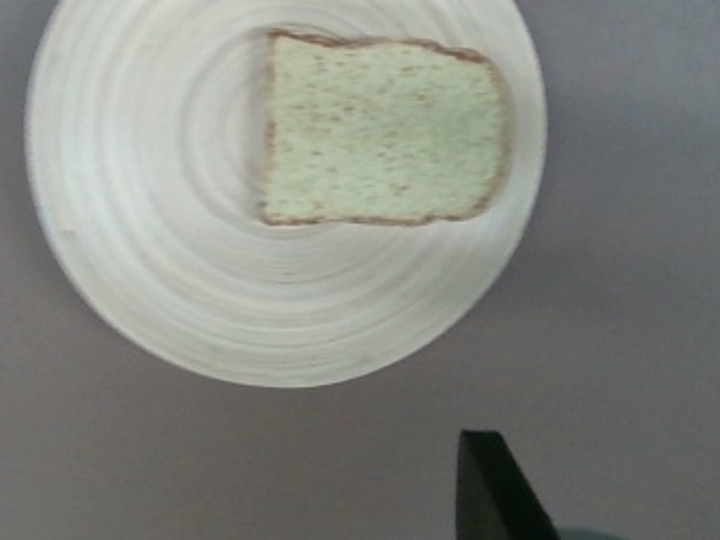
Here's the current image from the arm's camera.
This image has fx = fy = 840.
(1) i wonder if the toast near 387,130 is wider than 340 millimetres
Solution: nope
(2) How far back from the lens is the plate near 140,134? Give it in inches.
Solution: 19.8 inches
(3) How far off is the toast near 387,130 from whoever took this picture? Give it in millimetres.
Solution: 492 millimetres
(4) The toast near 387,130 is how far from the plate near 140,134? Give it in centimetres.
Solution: 14.8 centimetres
